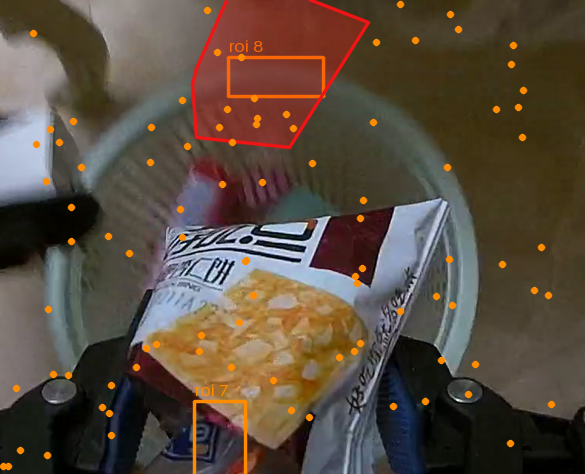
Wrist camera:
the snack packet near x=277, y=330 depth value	7.6 centimetres
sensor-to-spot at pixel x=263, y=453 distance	7.4 centimetres
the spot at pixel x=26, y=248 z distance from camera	10.4 centimetres
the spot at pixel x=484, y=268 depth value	46.0 centimetres
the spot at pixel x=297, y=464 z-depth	7.7 centimetres
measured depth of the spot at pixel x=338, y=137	28.7 centimetres
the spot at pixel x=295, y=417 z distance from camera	7.0 centimetres
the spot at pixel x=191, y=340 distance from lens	7.7 centimetres
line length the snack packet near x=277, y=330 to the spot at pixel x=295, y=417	1.5 centimetres
